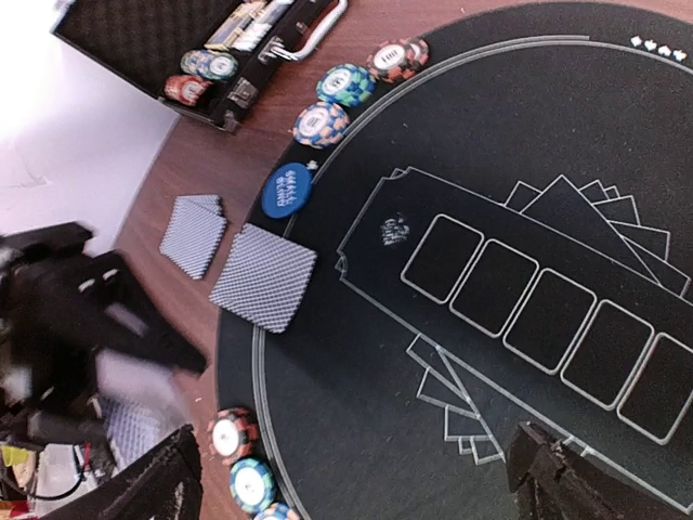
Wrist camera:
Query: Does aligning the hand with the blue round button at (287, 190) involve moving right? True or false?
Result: false
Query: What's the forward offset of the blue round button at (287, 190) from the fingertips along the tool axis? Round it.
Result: Roughly 22 cm.
